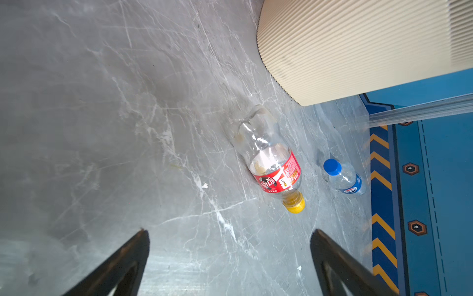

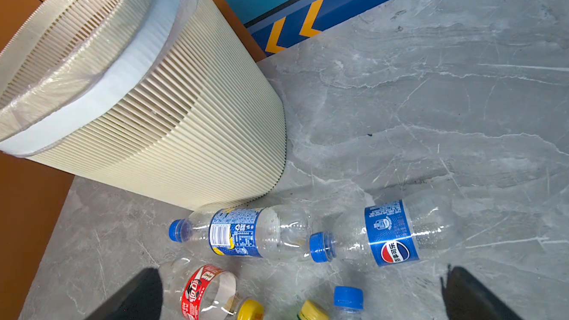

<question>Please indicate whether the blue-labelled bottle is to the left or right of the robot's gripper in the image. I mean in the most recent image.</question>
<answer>right</answer>
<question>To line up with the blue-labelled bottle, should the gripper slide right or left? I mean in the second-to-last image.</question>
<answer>right</answer>
